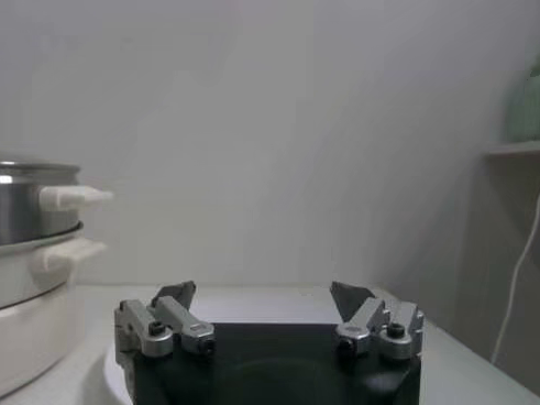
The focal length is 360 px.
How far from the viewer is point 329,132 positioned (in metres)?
0.718

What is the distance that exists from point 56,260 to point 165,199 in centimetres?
34.2

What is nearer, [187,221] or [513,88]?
[187,221]

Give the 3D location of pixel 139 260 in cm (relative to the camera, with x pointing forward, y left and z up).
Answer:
(68.1, 25.4, -11.2)

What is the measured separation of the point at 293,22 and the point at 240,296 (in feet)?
1.712

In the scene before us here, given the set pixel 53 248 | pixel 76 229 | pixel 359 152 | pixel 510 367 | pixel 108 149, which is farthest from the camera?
pixel 510 367

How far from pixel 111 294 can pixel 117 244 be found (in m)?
0.095

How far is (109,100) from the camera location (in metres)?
0.650

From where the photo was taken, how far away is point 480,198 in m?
0.782

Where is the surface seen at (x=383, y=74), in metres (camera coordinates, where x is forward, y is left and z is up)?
(0.723, -0.222, 0.252)

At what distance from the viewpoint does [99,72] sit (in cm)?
64.4

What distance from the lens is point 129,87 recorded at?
653 millimetres

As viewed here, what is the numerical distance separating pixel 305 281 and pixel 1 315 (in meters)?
0.532

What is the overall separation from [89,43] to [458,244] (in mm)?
834

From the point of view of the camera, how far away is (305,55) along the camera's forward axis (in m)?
0.696

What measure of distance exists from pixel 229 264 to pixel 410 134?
44.8 cm

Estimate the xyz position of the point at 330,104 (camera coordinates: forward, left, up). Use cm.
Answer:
(71.2, -11.7, 19.2)

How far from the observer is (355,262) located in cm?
75.0

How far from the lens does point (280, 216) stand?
71.7 cm

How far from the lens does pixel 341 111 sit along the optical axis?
0.717 metres

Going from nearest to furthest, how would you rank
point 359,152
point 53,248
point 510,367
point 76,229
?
1. point 53,248
2. point 76,229
3. point 359,152
4. point 510,367

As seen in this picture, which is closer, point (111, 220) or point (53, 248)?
point (53, 248)

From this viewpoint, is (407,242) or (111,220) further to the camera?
(407,242)
